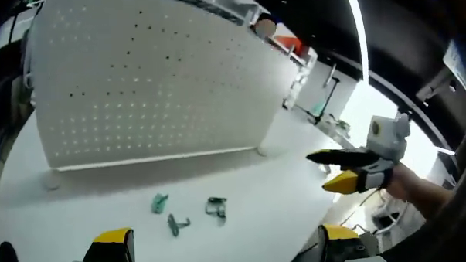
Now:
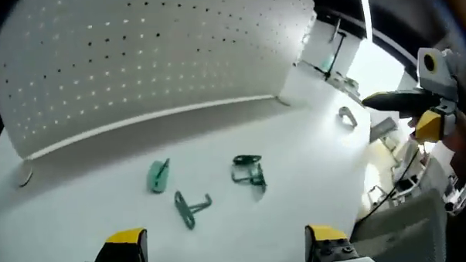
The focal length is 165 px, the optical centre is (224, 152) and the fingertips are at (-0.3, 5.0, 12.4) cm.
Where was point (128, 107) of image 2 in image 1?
[138, 149]
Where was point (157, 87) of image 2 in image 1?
[159, 136]
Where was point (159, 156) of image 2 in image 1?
[161, 190]
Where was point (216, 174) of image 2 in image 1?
[196, 206]
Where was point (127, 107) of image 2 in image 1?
[137, 149]
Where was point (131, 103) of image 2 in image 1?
[138, 144]
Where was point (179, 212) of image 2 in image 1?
[170, 227]
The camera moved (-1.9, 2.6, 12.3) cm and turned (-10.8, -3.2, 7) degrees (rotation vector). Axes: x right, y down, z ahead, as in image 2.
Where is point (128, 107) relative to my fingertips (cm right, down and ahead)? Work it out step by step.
Same point in image 1: (138, 149)
Lens distortion: too large to triangulate
Depth by eye ≈ 23.8 cm
Right of the camera ≈ -16.3 cm
Down from the camera ≈ -7.6 cm
Offset = (right, down, depth) − fingertips = (-16.3, -7.6, 23.8) − (-0.3, 5.0, 12.4) = (-16.0, -12.6, 11.4) cm
Would closing now pinch that exact spot? no
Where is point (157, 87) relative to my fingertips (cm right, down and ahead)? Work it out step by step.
Same point in image 1: (159, 136)
Lens distortion: too large to triangulate
Depth by eye ≈ 24.9 cm
Right of the camera ≈ -11.5 cm
Down from the camera ≈ -11.1 cm
Offset = (right, down, depth) − fingertips = (-11.5, -11.1, 24.9) − (-0.3, 5.0, 12.4) = (-11.2, -16.1, 12.5) cm
Would closing now pinch that exact spot? no
